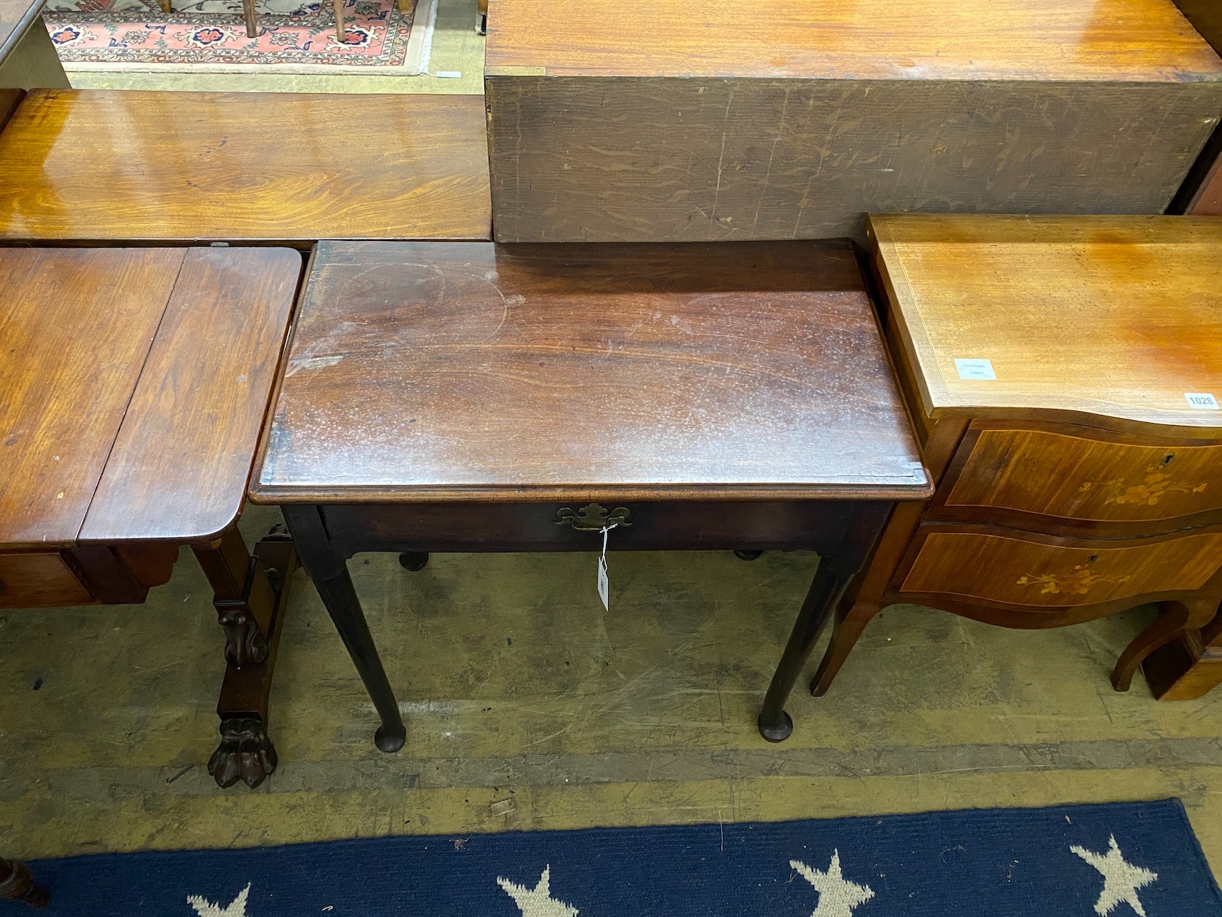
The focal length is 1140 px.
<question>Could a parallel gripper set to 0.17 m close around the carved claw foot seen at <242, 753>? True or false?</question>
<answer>true</answer>
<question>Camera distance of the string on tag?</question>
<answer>1.36 m</answer>
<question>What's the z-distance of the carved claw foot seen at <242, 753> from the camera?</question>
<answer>1.67 m</answer>
